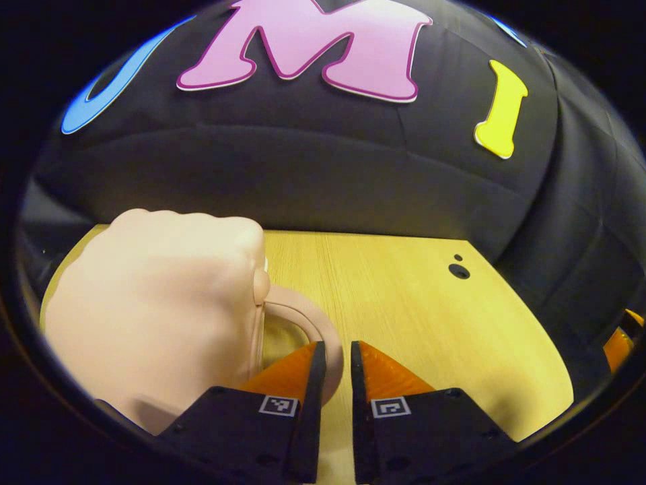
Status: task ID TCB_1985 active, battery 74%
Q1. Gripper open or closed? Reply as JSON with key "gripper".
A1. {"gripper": "slightly open"}

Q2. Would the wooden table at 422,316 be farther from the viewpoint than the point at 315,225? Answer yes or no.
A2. No

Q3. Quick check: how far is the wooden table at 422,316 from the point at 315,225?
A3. 12.0 inches

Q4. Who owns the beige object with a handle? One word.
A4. Unknown

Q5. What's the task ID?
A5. It's TCB_1985

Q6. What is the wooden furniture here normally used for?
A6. Putting things on

